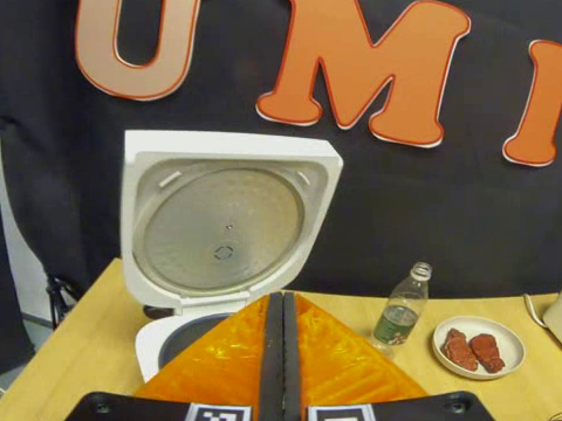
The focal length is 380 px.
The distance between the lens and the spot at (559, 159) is 26.2 in.
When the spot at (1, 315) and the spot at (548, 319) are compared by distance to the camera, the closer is the spot at (548, 319).
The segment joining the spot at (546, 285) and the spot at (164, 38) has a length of 45.2 in.
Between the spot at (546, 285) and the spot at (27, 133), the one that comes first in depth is the spot at (27, 133).
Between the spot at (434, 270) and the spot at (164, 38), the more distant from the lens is the spot at (434, 270).
